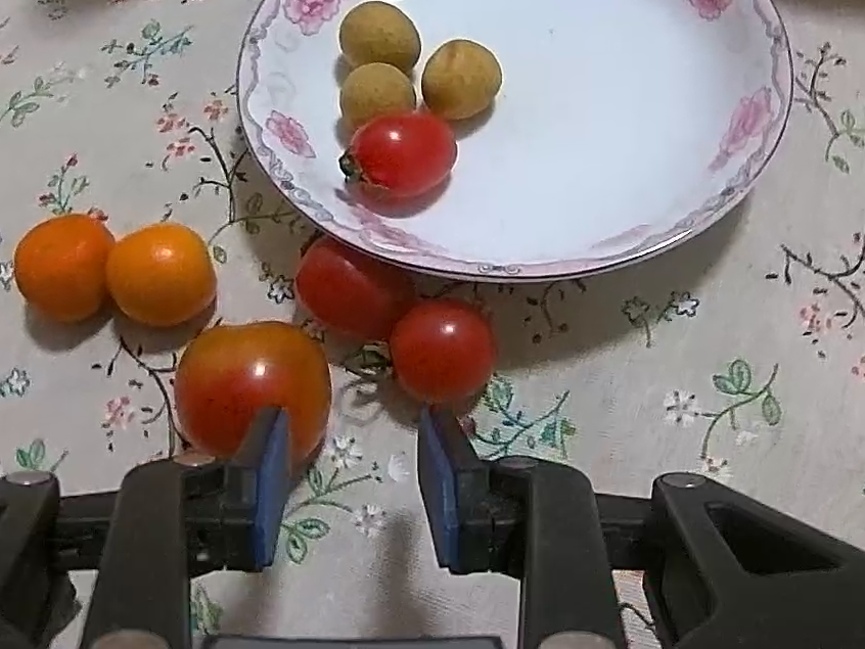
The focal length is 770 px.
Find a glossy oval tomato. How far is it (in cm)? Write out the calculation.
Location: (233, 371)
Edge pixels: (175, 376), (330, 404)
Span in pixels = √((330 − 175)² + (404 − 376)²) = 158 px
True span ≈ 4.1 cm
Depth = focal length × true span / span in pixels = 770 × 4.1 / 158 = 20.0 cm
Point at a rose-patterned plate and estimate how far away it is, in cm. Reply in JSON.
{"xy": [642, 53], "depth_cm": 25.3}
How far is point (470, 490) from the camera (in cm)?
10.4
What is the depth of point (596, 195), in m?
0.23
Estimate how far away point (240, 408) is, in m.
0.19
